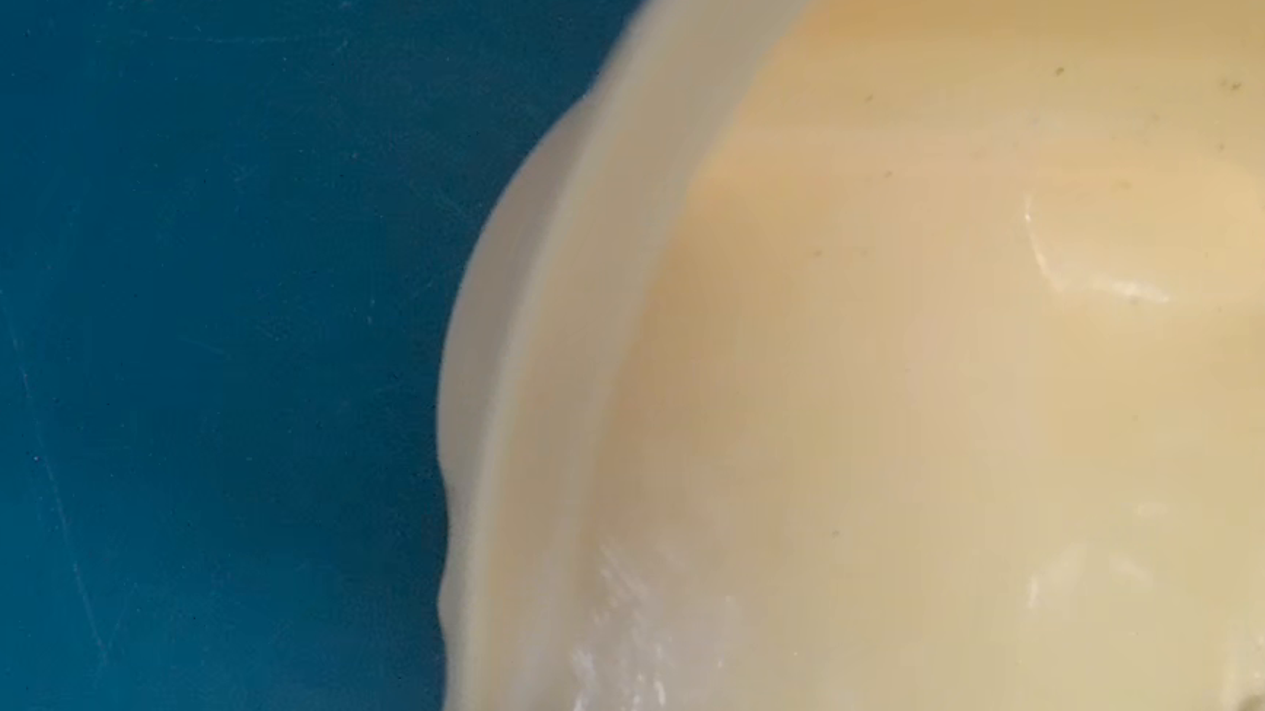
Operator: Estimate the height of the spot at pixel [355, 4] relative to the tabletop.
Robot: ~0.000 m
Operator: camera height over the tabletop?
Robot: ~0.183 m
